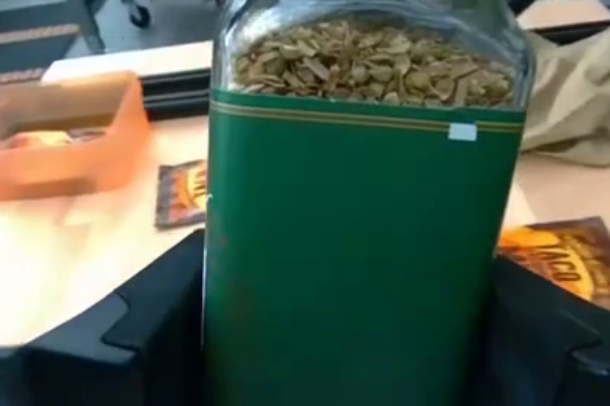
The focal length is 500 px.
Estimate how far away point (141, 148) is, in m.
0.525
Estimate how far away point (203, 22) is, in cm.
271.5
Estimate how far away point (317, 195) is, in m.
0.066
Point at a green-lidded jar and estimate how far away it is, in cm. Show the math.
Position in the image: (376, 67)
Edge pixels: (208, 160), (513, 169)
Apparent size = √((513 - 208)² + (169 - 160)²) = 305 px
True size ≈ 4.2 cm
Distance = focal length · true size / apparent size = 500 · 4.2 / 305 = 6.9 cm
